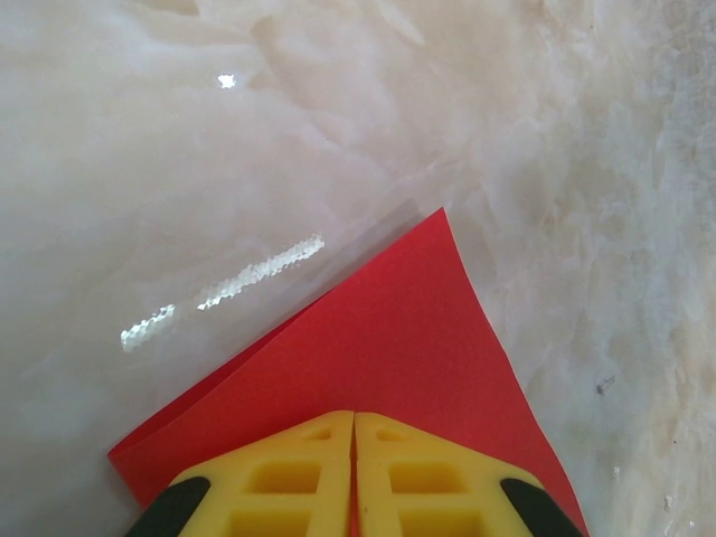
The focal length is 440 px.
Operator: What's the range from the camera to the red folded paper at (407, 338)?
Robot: 11 centimetres
